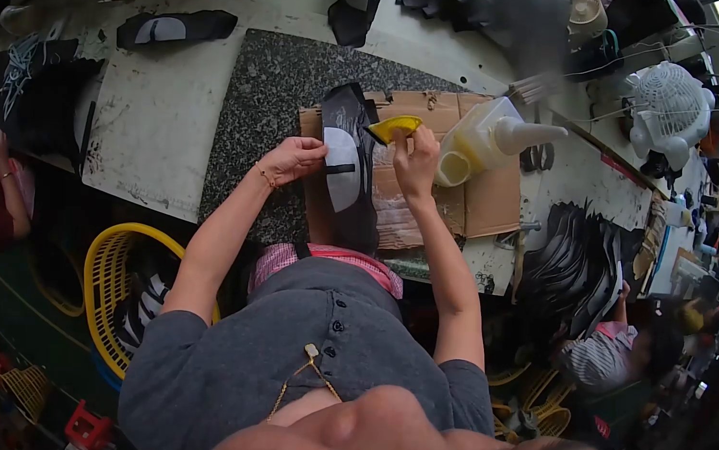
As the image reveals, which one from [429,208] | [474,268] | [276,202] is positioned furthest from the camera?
[474,268]

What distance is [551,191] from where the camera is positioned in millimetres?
659

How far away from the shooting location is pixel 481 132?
47.2 centimetres

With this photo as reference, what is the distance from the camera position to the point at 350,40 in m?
0.490

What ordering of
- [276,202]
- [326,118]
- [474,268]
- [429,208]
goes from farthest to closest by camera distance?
1. [474,268]
2. [276,202]
3. [326,118]
4. [429,208]

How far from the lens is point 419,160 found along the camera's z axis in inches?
16.94

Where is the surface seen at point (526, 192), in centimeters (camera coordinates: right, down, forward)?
(40.7, -7.0, 63.1)

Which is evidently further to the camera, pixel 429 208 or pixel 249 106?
pixel 249 106

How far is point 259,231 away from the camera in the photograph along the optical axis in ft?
1.832

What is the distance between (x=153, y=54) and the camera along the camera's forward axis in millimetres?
418

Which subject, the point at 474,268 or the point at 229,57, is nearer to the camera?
the point at 229,57

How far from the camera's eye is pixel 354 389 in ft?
0.687

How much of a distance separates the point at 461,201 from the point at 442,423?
47.0 centimetres

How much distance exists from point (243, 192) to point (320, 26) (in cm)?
37.0

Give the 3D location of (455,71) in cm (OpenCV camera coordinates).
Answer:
(21.8, -32.9, 55.7)

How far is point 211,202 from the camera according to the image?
52.6 cm

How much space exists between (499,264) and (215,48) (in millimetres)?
798

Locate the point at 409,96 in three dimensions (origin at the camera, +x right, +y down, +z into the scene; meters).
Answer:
(0.102, -0.249, 0.535)

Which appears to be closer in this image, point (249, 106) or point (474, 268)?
point (249, 106)

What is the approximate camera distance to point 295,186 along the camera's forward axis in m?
0.553

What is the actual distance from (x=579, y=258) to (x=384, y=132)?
0.554 metres

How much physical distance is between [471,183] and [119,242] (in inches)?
33.96

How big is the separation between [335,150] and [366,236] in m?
0.177
